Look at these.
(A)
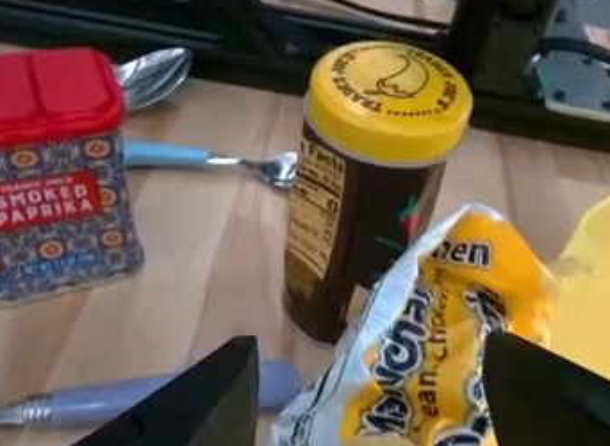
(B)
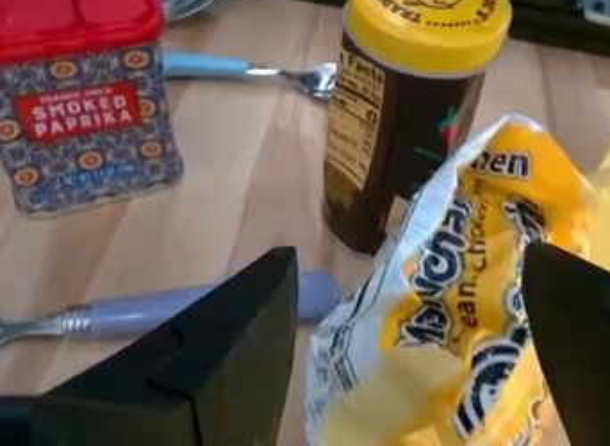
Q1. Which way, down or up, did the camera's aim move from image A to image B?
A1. down

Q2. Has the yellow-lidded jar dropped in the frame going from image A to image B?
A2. no

